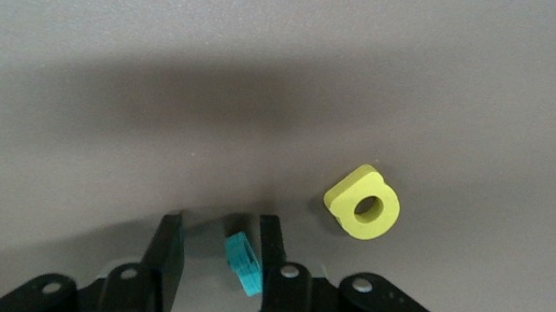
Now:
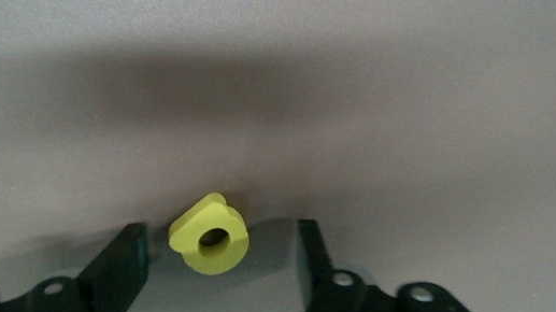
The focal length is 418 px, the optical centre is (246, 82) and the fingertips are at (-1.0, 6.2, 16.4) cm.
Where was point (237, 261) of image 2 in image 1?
[387, 228]
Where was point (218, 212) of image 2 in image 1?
[375, 181]
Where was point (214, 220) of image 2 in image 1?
[370, 188]
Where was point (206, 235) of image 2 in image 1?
[361, 203]
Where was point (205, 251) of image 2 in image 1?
[358, 217]
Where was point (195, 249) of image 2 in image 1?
[351, 214]
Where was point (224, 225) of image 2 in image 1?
[378, 193]
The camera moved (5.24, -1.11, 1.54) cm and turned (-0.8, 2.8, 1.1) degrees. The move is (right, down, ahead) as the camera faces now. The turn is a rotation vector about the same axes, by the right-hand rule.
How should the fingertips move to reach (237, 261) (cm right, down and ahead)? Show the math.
Match in image 1: (387, 228)
Lens distortion: small
Without the rotation = (387, 228) rotated by (0.8, -2.8, -1.1) degrees = (367, 217)
Parallax in x = 367 − 237 = 130 px
Pixels from centre = 367 − 246 = 121 px
Depth = (focal length × move right − pixels from centre × move ahead) ÷ parallax = (418 × 5.24 − 121 × 1.54) ÷ 130 = (2190.32 − 186.34) ÷ 130 = 2003.98 ÷ 130 = 15.4 cm
Right of the camera = (x − centre x) × depth ÷ focal length = (237 − 246) × 15.4 ÷ 418 = -0.3 cm
Down from the camera = (y − centre y) × depth ÷ focal length = (261 − 82) × 15.4 ÷ 418 = 6.6 cm
From the fingertips = (right, down, depth) − fingertips = (-0.3, 6.6, 15.4) − (-1.0, 6.2, 16.4) = (0.7, 0.4, -1.0) cm
Is that point where the fingertips would close? yes
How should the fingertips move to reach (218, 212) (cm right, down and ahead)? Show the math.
Match in image 1: (375, 181)
Lens distortion: small
Without the rotation = (375, 181) rotated by (0.8, -2.8, -1.1) degrees = (354, 171)
Parallax in x = 354 − 218 = 136 px
Pixels from centre = 354 − 246 = 108 px
Depth = (focal length × move right − pixels from centre × move ahead) ÷ parallax = (418 × 5.24 − 108 × 1.54) ÷ 136 = (2190.32 − 166.32) ÷ 136 = 2024 ÷ 136 = 14.9 cm
Right of the camera = (x − centre x) × depth ÷ focal length = (218 − 246) × 14.9 ÷ 418 = -1.0 cm
Down from the camera = (y − centre y) × depth ÷ focal length = (212 − 82) × 14.9 ÷ 418 = 4.6 cm
From the fingertips = (right, down, depth) − fingertips = (-1.0, 4.6, 14.9) − (-1.0, 6.2, 16.4) = (0.0, -1.6, -1.5) cm
Is that point where the fingertips would close? maybe
